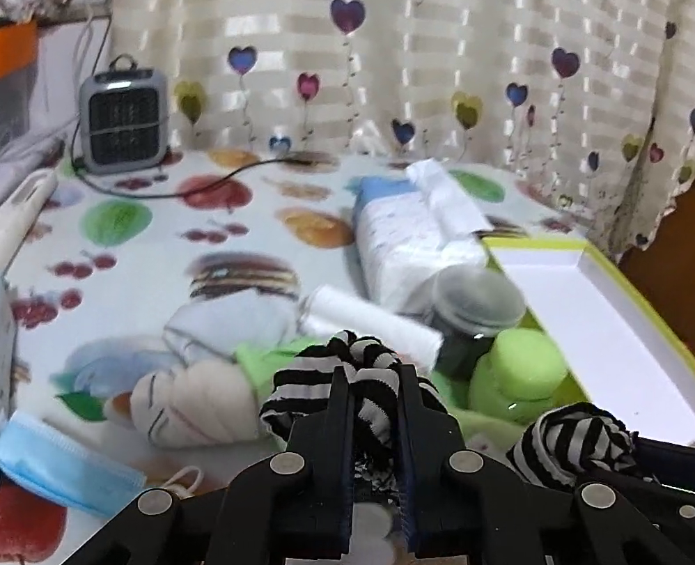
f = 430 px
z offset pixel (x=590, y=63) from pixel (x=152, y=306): 0.391 m.
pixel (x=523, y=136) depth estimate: 0.780 m.
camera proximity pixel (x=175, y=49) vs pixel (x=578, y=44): Pixel (x=175, y=49).
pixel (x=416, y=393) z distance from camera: 0.106 m.
